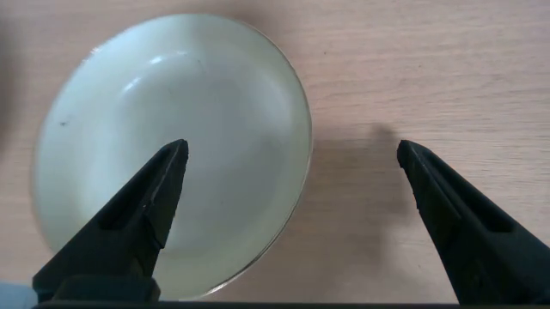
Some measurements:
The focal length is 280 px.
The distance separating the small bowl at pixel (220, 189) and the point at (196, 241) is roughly 31 mm.
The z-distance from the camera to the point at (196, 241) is 152 mm.
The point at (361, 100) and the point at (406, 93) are 24 mm apart.
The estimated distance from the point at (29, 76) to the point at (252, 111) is 173 mm.
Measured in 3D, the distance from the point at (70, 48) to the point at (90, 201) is 119 mm.
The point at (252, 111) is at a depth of 166 mm.
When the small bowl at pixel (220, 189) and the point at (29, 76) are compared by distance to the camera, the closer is the small bowl at pixel (220, 189).
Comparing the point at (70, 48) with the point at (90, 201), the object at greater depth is the point at (70, 48).
